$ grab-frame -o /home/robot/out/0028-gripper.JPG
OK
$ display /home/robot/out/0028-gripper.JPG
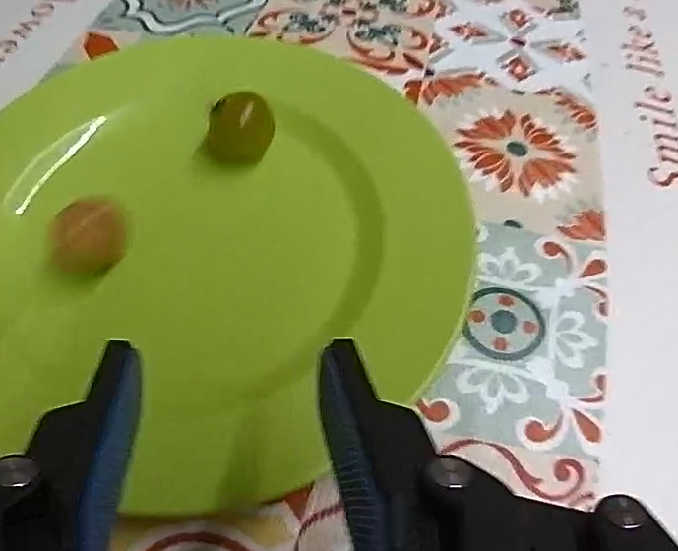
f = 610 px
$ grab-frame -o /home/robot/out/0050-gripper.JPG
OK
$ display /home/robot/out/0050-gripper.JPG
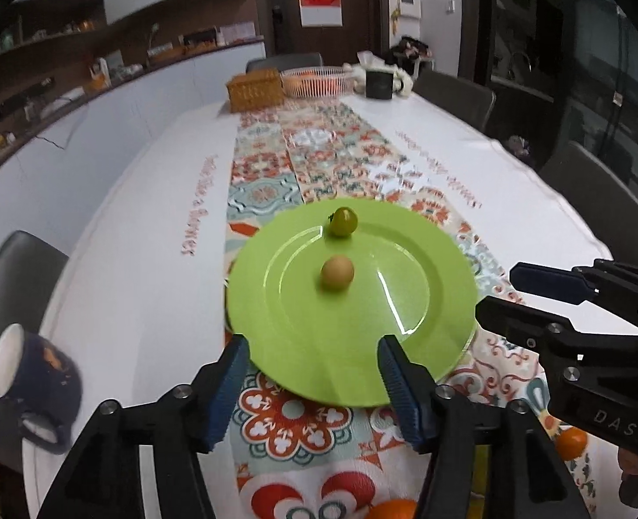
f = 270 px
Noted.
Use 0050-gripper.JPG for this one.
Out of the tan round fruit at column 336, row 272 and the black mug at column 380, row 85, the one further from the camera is the black mug.
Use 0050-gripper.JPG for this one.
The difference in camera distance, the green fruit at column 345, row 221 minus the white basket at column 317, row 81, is -0.426 m.
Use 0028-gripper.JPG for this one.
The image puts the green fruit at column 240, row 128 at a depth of 0.233 m.
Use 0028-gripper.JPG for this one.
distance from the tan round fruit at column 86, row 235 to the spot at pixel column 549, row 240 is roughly 0.179 m
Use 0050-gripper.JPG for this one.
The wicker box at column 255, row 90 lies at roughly 0.636 m from the camera.
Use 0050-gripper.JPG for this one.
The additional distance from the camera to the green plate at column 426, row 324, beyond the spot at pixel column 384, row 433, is 0.048 m.
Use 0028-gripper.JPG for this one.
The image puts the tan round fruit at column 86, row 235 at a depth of 0.201 m.
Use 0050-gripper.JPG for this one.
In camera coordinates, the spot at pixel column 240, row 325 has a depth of 0.195 m.
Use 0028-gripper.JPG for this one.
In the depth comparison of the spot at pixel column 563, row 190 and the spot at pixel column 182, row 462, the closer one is the spot at pixel column 182, row 462.
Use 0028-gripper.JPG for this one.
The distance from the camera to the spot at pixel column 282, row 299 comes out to 0.212 m.
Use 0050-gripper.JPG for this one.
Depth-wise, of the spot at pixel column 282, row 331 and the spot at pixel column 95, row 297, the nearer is the spot at pixel column 282, row 331.
